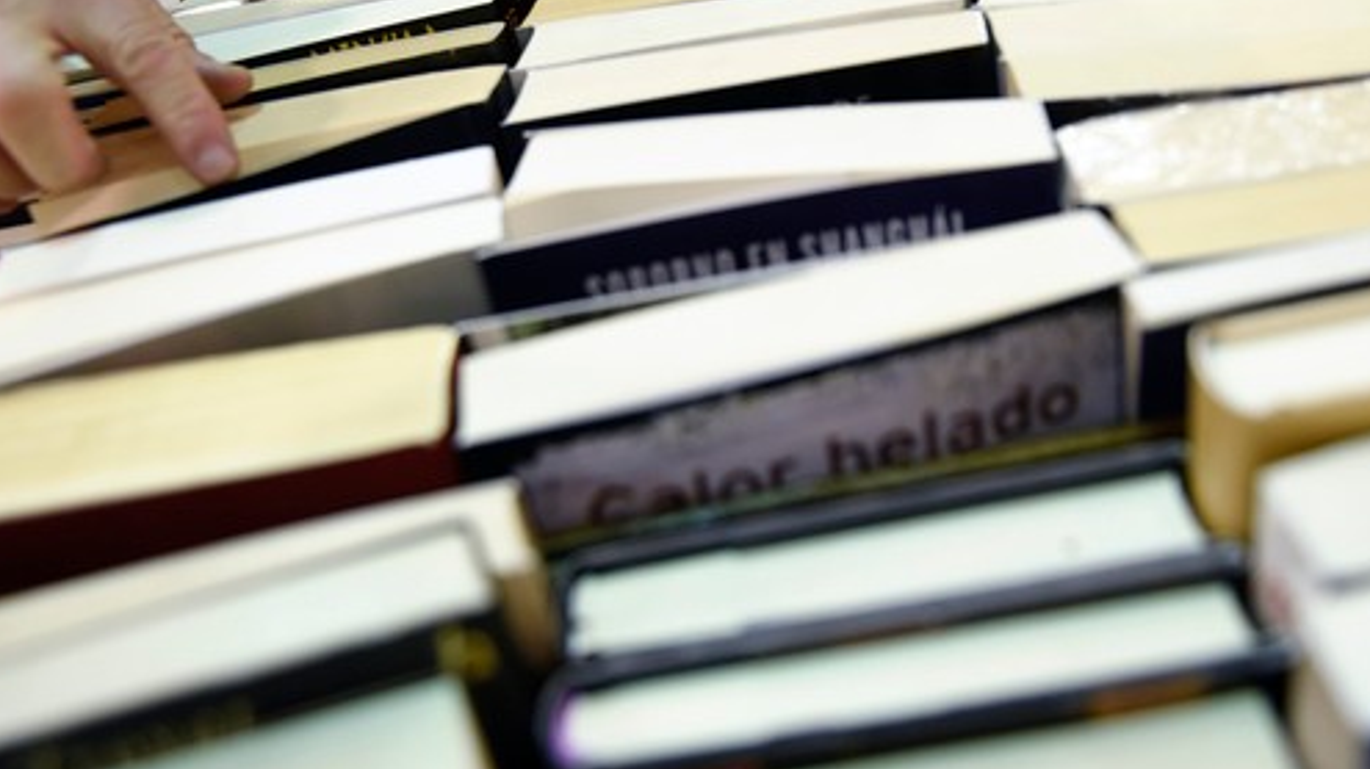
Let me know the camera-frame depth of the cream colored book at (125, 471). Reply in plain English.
I'd say 26.5 centimetres.
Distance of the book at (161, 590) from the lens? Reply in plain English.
It's 24.3 centimetres away.
